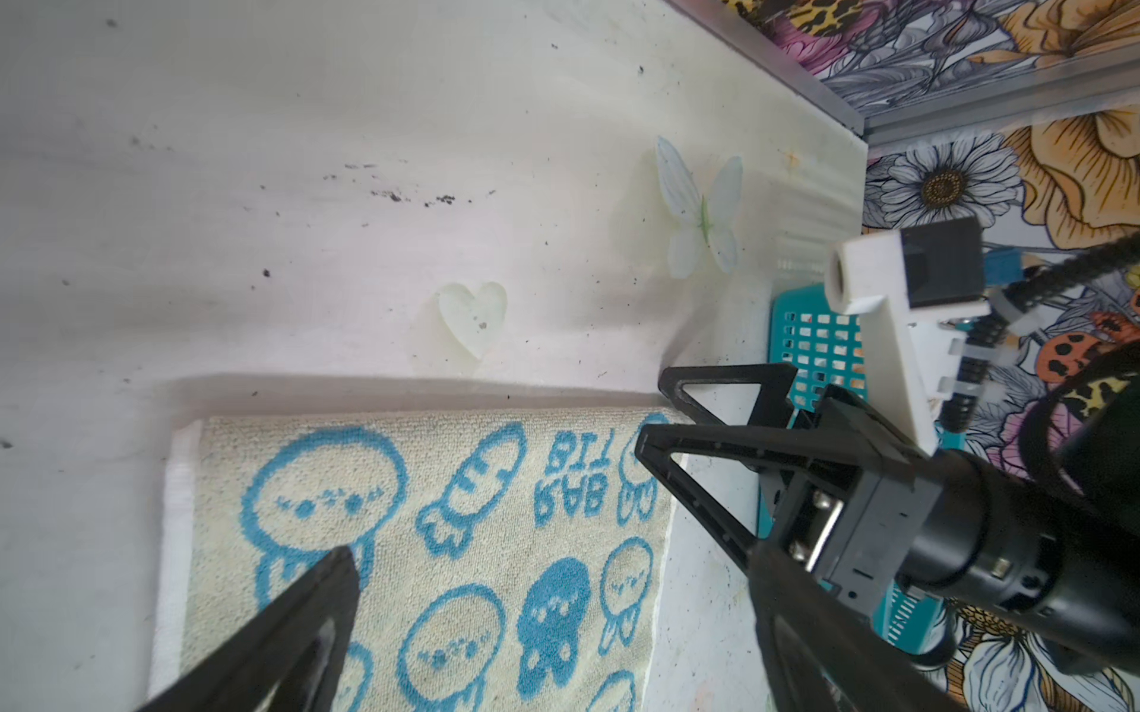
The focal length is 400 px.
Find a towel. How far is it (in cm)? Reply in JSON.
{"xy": [500, 517], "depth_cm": 19.9}
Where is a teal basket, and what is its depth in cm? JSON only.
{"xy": [817, 339], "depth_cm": 31.5}
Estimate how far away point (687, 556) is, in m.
0.308
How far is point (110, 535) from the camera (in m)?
0.116
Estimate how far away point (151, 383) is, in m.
0.119
